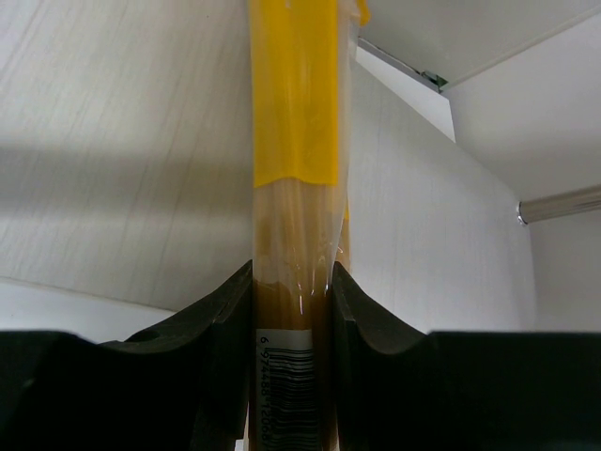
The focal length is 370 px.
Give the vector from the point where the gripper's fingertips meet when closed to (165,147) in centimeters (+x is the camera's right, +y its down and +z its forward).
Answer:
(-5.9, -5.3, 1.6)

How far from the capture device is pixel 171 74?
6.89 inches

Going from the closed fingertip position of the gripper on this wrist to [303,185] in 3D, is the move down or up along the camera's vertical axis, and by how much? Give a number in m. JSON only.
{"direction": "up", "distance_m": 0.032}

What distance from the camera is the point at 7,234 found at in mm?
121

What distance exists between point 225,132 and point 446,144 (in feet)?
0.748

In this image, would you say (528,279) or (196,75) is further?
(528,279)

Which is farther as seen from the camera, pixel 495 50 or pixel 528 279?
pixel 495 50

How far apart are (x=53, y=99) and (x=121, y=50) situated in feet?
0.130

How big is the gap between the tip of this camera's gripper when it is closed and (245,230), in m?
0.043

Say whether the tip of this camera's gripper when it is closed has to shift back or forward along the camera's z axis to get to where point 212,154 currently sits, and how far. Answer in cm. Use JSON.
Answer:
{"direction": "forward", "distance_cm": 3.1}

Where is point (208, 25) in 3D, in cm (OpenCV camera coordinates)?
(-5.4, -10.6, 19.6)

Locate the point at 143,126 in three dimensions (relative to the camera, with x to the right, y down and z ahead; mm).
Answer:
(-73, -42, 160)

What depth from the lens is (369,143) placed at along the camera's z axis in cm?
26.5

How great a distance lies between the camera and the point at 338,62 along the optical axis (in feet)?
0.475

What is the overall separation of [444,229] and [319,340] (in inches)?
8.65

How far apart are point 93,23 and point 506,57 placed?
0.487 metres

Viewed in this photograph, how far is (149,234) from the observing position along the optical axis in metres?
0.151

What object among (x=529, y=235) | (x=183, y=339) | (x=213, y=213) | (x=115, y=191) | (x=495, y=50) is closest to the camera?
(x=183, y=339)

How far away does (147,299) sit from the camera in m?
0.145

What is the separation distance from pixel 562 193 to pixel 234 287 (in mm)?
420

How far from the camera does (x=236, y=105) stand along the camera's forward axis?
0.196 metres

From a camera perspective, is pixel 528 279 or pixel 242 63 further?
pixel 528 279

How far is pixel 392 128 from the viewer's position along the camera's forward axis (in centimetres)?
28.9

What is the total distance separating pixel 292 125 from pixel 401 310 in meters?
0.162

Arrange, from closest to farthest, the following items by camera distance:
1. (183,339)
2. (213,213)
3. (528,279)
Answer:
(183,339), (213,213), (528,279)

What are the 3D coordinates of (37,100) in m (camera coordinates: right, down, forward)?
(-0.102, -0.046, 0.136)

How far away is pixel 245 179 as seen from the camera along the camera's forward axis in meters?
0.188
